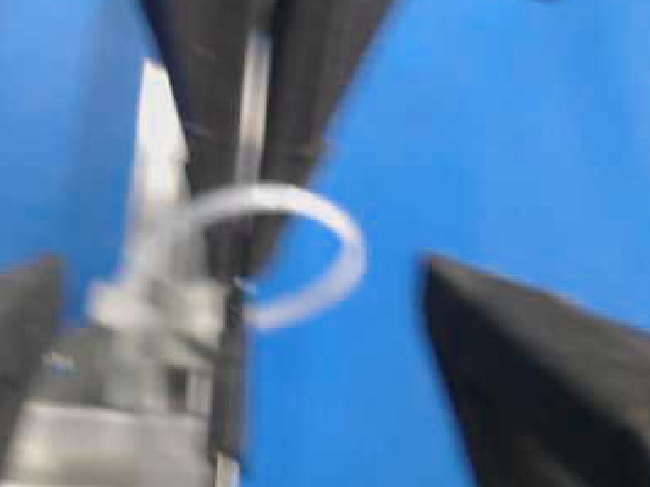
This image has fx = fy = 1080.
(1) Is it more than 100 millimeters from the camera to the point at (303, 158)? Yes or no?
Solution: yes
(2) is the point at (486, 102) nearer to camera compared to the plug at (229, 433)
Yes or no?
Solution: no
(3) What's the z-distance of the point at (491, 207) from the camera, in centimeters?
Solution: It's about 31.5 centimeters away.
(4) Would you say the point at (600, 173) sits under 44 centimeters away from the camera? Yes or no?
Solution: yes
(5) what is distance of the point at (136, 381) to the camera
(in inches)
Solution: 9.3 inches.
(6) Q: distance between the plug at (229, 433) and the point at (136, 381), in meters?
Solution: Roughly 0.051 meters.
